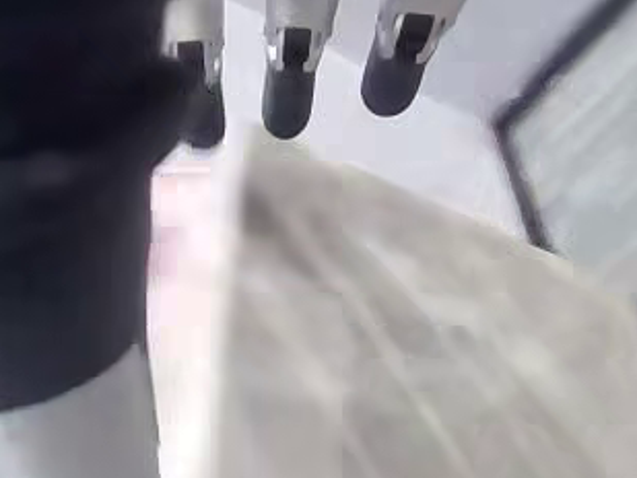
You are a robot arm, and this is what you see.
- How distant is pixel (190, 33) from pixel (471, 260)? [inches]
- 3.4 inches
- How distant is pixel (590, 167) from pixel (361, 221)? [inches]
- 49.0 inches
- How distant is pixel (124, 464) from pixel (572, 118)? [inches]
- 57.3 inches
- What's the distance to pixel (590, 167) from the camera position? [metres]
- 1.298 metres
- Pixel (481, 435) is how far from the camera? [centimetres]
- 12.6 centimetres
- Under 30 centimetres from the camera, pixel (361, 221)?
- yes
